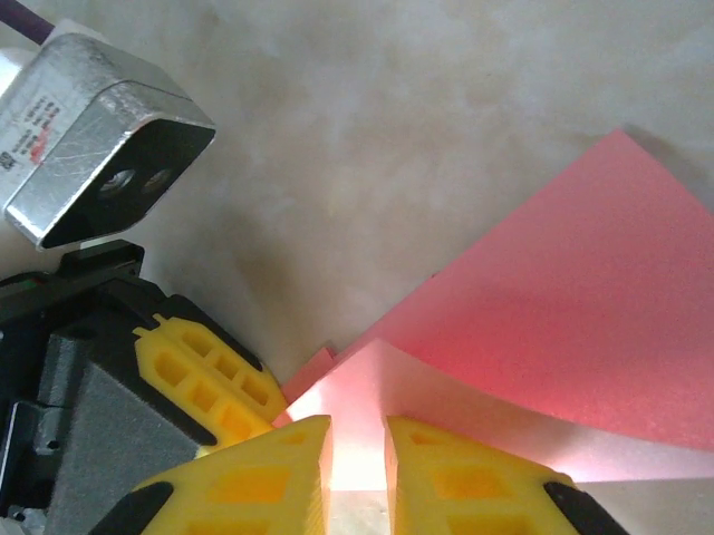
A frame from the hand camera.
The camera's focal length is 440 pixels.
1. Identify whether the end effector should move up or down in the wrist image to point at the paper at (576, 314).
up
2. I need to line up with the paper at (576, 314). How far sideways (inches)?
2.0 inches to the right
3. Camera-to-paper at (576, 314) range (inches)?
roughly 4.0 inches
